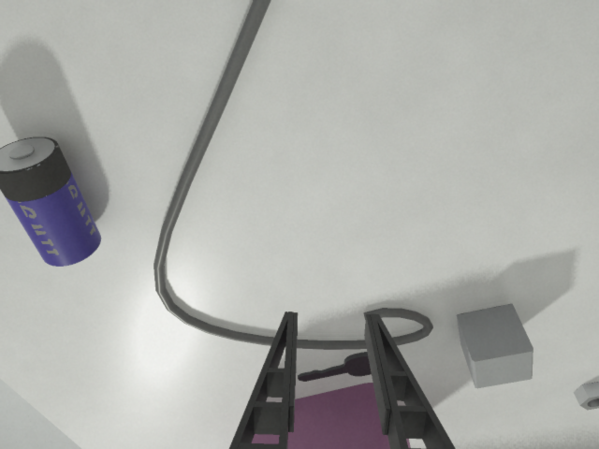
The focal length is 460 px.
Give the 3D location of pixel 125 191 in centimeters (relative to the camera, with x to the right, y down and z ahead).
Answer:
(-7.8, -1.5, 20.7)

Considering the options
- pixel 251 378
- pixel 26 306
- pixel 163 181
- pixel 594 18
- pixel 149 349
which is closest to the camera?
pixel 594 18

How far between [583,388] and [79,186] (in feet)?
1.15

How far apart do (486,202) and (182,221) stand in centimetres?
14.3

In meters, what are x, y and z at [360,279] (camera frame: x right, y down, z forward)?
(0.033, 0.030, 0.249)

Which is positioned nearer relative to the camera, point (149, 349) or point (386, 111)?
point (386, 111)

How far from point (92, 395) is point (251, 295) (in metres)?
0.16

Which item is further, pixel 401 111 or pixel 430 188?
pixel 430 188

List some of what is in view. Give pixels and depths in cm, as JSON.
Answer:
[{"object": "cube", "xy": [495, 346], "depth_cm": 24.9}, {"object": "battery", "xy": [48, 200], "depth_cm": 18.0}, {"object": "nut", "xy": [588, 396], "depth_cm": 32.2}, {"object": "key", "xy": [349, 367], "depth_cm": 30.1}]

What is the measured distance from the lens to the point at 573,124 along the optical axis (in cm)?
18.9

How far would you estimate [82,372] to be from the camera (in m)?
0.30

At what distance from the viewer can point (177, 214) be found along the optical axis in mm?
210

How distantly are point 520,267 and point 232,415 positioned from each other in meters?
0.23

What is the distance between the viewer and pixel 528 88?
0.18 m

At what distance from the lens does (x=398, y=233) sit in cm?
22.8

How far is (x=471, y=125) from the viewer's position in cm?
18.9

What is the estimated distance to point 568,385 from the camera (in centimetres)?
33.0

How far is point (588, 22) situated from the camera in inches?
6.40
